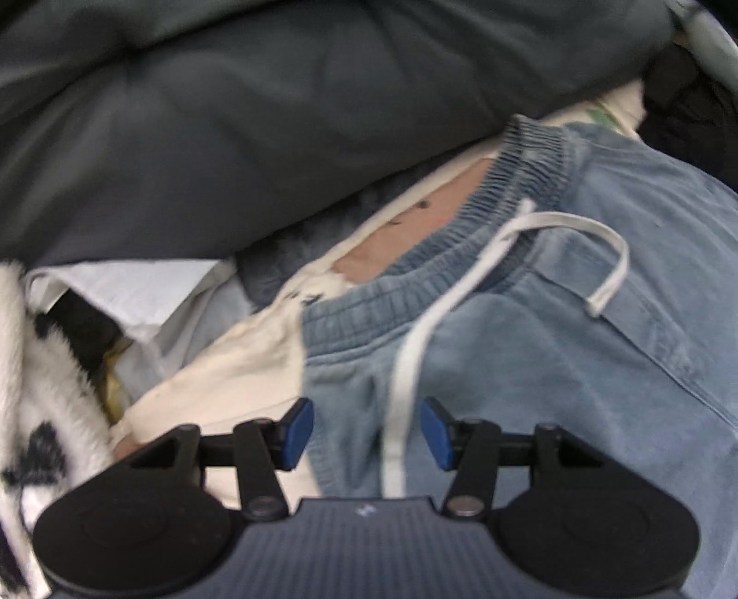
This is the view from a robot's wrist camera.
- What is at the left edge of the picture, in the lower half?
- It is a fluffy white fabric with black patches.
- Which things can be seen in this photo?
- There is a blue denim garment with a white cord, a dark grey puffy fabric item, cream patterned fabric, a fluffy black-and-white fabric and a black gripper with blue tips.
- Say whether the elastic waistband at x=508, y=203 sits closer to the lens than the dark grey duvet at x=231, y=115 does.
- no
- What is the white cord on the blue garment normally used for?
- Tightening the waist
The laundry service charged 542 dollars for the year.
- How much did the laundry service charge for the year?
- The laundry service charged 542 dollars for the year.
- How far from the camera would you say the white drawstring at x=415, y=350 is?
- 18.8 centimetres from the camera.
